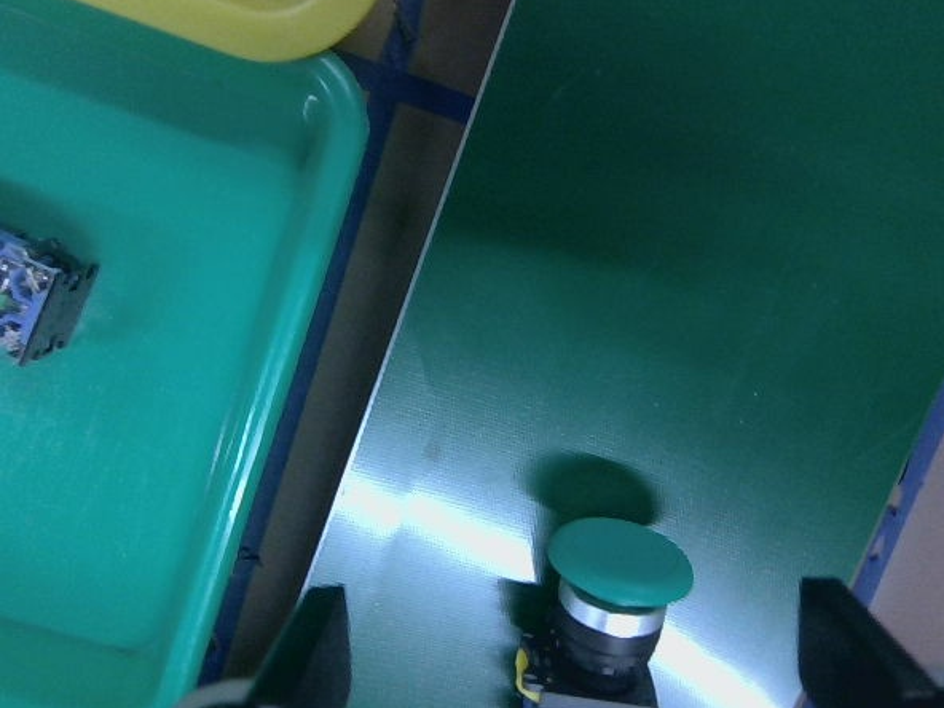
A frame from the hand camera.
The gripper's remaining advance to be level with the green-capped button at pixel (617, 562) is 3.7 cm.
